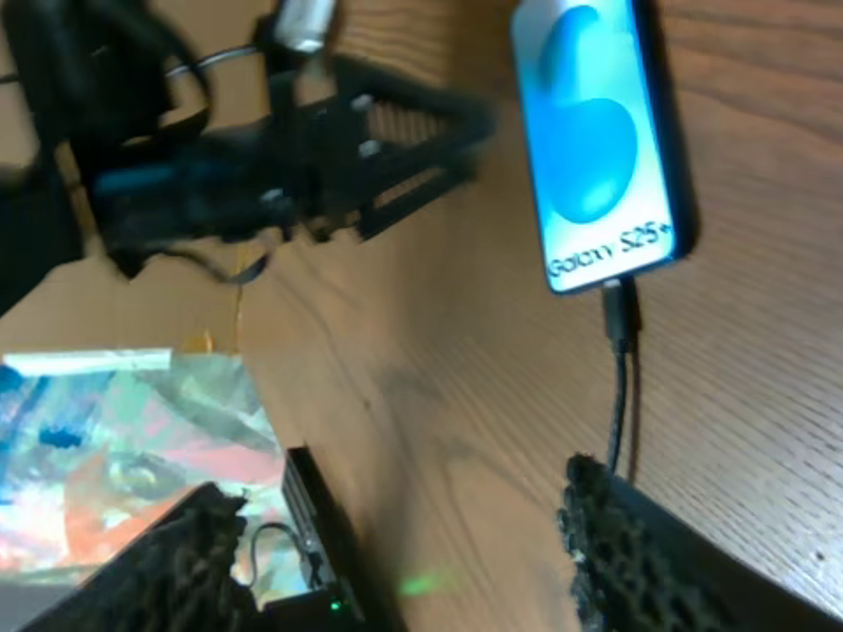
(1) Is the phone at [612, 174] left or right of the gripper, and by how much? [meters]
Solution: 0.098 meters right.
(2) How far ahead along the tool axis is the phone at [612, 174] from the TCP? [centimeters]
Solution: 17.2 centimeters.
